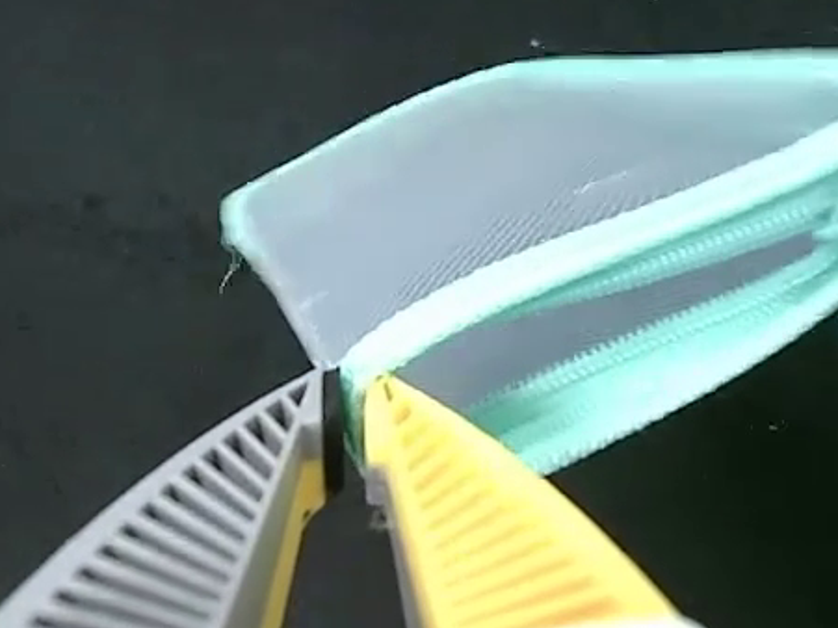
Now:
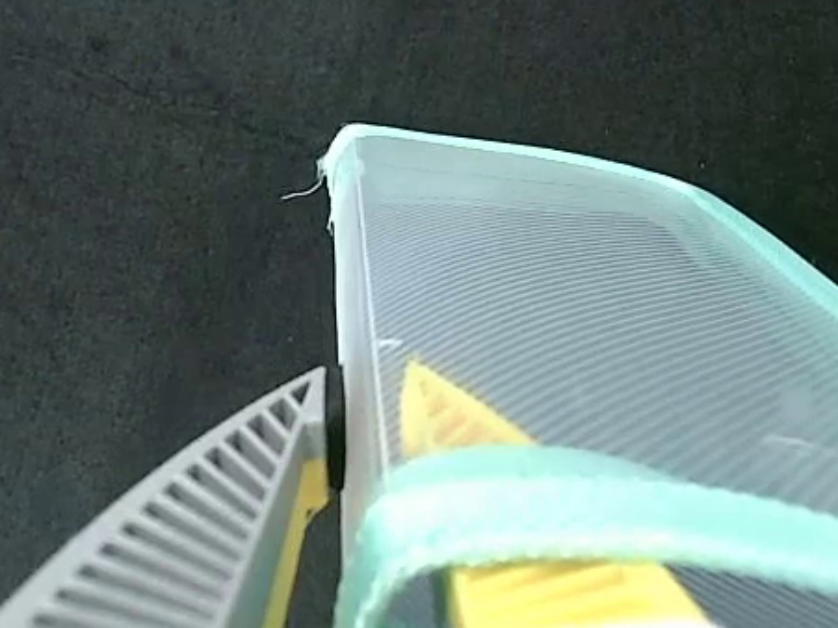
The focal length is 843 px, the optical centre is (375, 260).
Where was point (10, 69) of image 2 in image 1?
[15, 233]
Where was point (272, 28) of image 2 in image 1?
[245, 171]
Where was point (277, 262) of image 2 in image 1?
[266, 372]
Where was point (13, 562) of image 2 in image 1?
out of view
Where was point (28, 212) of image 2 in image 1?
[33, 355]
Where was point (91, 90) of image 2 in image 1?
[88, 241]
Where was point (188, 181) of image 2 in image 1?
[179, 309]
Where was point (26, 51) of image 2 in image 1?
[30, 215]
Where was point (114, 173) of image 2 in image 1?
[111, 311]
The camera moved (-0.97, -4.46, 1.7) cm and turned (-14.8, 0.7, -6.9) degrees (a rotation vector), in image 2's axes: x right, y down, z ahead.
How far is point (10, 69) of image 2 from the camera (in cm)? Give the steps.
In image 1: (15, 233)
Lens distortion: small
Corrected for the turn = (15, 233) rotated by (14.8, -0.7, 6.9) degrees = (4, -39)
Parallax in y = -39 - 69 = -108 px
Pixels from centre = -39 - 260 = -299 px
Depth = (focal length * move down - pixels from centre * move ahead) / parallax = (843 * (-4.46) - (-299) * 1.7) / (-108) = (-3759.78 - (-508.3)) / (-108) = -3251.48 / (-108) = 30.1 cm
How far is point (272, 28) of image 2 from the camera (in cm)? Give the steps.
In image 1: (245, 171)
Lens distortion: small
Corrected for the turn = (245, 171) rotated by (14.8, -0.7, 6.9) degrees = (252, -78)
Parallax in y = -78 - 28 = -106 px
Pixels from centre = -78 - 260 = -338 px
Depth = (focal length * move down - pixels from centre * move ahead) / parallax = (843 * (-4.46) - (-338) * 1.7) / (-106) = (-3759.78 - (-574.6)) / (-106) = -3185.18 / (-106) = 30.0 cm
